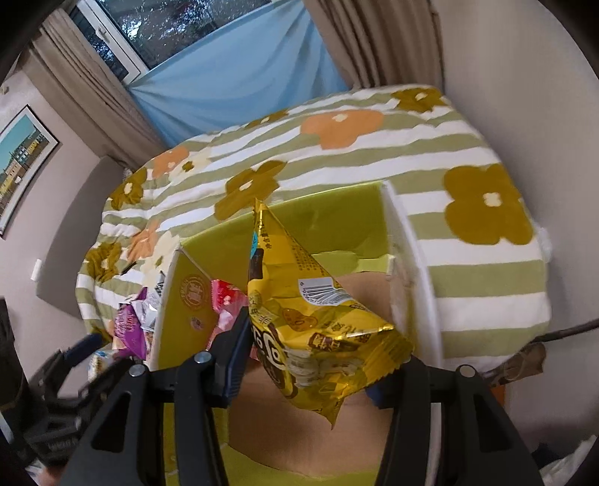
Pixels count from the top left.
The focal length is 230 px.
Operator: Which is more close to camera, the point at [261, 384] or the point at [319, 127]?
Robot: The point at [261, 384]
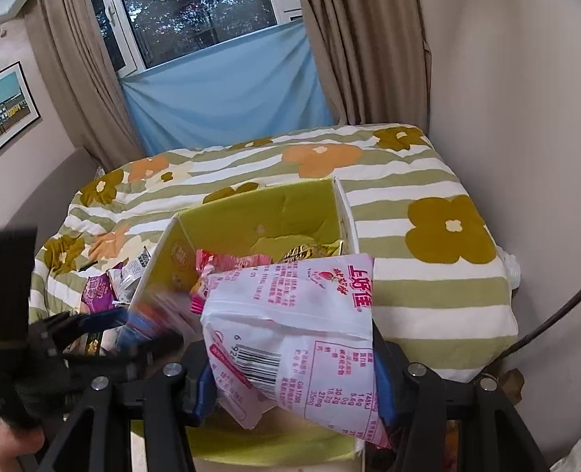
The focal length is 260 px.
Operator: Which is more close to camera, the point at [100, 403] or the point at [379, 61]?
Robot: The point at [100, 403]
